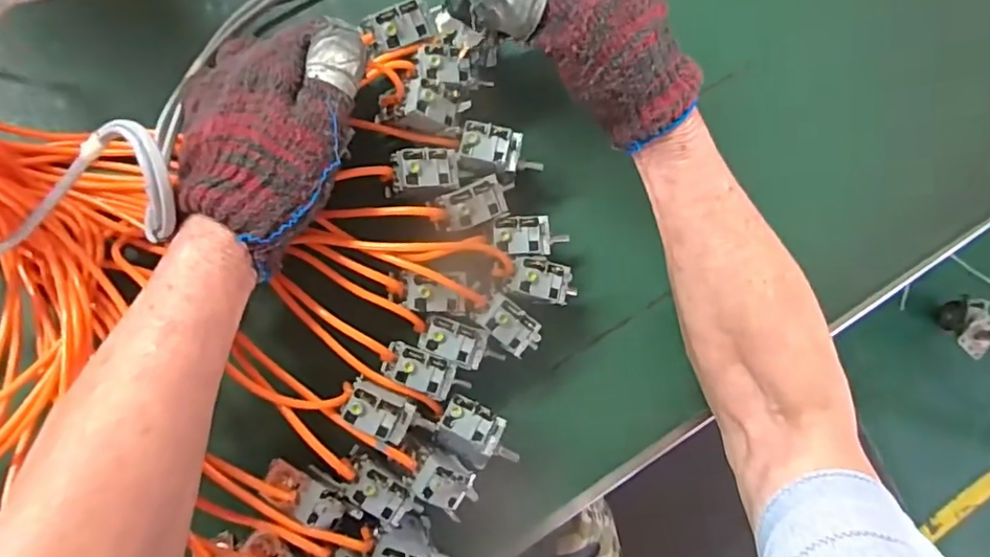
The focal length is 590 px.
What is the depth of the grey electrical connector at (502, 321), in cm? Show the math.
Opposite edges: (487, 304), (537, 349)
Real size ≈ 4.1 cm
Size in pixels = √((537 − 487)² + (349 − 304)²) = 67 px
Depth = focal length × real size ÷ size in pixels = 590 × 4.1 ÷ 67 = 36.1 cm
